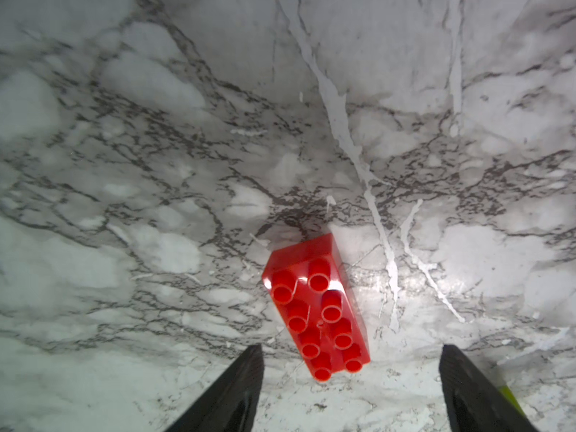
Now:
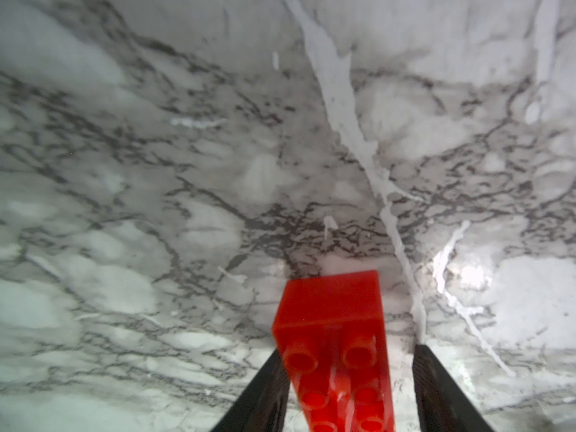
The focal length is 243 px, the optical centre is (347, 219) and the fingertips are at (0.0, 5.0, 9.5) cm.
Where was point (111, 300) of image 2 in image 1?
[164, 262]
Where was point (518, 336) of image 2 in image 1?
[462, 286]
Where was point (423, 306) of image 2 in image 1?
[395, 263]
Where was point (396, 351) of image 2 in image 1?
[376, 302]
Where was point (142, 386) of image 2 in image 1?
[175, 341]
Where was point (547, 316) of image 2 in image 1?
[480, 270]
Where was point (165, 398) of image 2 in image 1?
[192, 352]
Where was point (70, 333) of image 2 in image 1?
[125, 292]
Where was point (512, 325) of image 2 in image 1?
[457, 278]
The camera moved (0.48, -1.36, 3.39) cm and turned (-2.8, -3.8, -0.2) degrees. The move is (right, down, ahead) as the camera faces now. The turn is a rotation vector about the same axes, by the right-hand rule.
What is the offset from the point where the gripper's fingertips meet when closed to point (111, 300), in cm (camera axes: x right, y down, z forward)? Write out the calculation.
Match in image 1: (164, 262)
Lens distortion: small
With the camera's turn undone = (164, 262) rotated by (2.8, 3.8, 0.2) degrees = (189, 248)
Disparity in x = 189 - 111 = 78 px
Pixels from centre = 189 - 347 = -158 px
Depth = (focal length * move right - pixels from centre * move ahead) / disparity = (243 * 0.48 - (-158) * 3.39) / 78 = (116.64 - (-535.62)) / 78 = 652.26 / 78 = 8.4 cm
Right of the camera: about -8.2 cm
Down from the camera: about 2.6 cm
Offset = (right, down, depth) - fingertips = (-8.2, 2.6, 8.4) - (0.0, 5.0, 9.5) = (-8.2, -2.4, -1.1) cm
Would closing now pinch that exact spot? no
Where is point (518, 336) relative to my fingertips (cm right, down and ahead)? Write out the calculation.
Match in image 1: (462, 286)
Lens distortion: small
With the camera's turn undone = (462, 286) rotated by (2.8, 3.8, 0.2) degrees = (481, 276)
Disparity in y = 276 - 336 = -60 px
Pixels from centre = 276 - 219 = 57 px
Depth = (focal length * move down - pixels from centre * move ahead) / disparity = (243 * (-1.36) - 57 * 3.39) / (-60) = (-330.48 - 193.23) / (-60) = -523.71 / (-60) = 8.7 cm
Right of the camera: about 6.1 cm
Down from the camera: about 3.9 cm
Offset = (right, down, depth) - fingertips = (6.1, 3.9, 8.7) - (0.0, 5.0, 9.5) = (6.1, -1.1, -0.8) cm
Would closing now pinch that exact spot? no
